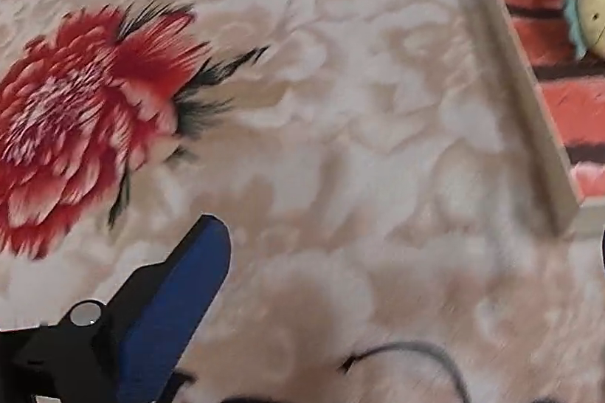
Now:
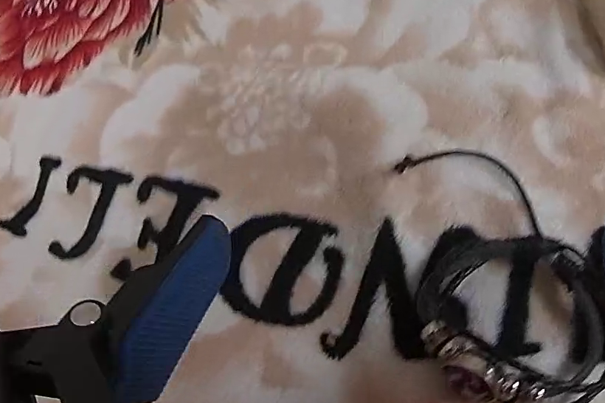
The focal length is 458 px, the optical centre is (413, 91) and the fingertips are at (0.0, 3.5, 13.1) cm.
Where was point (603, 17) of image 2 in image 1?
[552, 178]
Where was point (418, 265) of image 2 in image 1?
out of view
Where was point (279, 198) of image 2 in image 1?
[247, 382]
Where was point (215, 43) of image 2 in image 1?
[179, 219]
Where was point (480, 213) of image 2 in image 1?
[420, 398]
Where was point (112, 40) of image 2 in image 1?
[87, 206]
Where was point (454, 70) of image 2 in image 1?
[401, 250]
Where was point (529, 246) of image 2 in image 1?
out of view
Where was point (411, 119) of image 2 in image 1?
[358, 309]
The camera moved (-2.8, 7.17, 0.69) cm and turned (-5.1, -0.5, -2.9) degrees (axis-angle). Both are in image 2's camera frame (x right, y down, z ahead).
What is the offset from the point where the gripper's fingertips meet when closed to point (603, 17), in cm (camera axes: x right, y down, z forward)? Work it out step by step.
In image 1: (552, 178)
Lens distortion: too large to triangulate
Depth by eye ~ 23.4 cm
Right of the camera ~ 10.4 cm
Down from the camera ~ -4.1 cm
From the fingertips = (right, down, depth) - fingertips = (10.4, -4.1, 23.4) - (0.0, 3.5, 13.1) = (10.4, -7.6, 10.3) cm
Between the fingers? no
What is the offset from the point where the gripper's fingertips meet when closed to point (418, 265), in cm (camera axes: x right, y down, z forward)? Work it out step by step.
In image 1: out of view, so can't triangulate
Depth by eye ~ 15.5 cm
Right of the camera ~ 0.2 cm
Down from the camera ~ 6.2 cm
From the fingertips = (right, down, depth) - fingertips = (0.2, 6.2, 15.5) - (0.0, 3.5, 13.1) = (0.2, 2.7, 2.4) cm
Between the fingers? no
